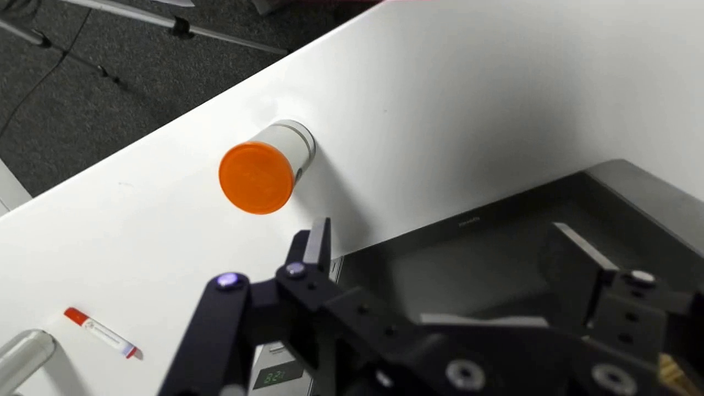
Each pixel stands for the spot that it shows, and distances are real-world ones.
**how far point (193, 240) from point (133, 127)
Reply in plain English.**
Just about 1.17 metres.

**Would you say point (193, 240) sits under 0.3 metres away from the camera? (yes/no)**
No

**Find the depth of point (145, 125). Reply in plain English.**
It's about 1.50 metres away.

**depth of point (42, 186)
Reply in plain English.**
The camera is 1.67 metres from point (42, 186).

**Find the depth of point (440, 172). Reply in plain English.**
Roughly 0.49 metres from the viewpoint.

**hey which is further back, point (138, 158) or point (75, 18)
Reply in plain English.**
Probably point (75, 18).

